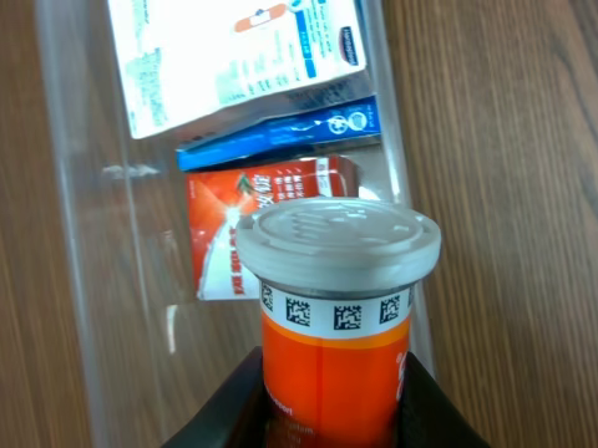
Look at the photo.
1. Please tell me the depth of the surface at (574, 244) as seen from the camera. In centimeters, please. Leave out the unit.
19.5
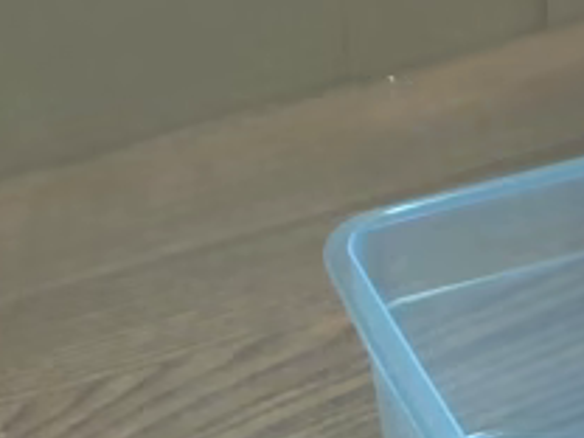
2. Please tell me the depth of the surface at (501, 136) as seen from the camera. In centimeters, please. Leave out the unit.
53.8
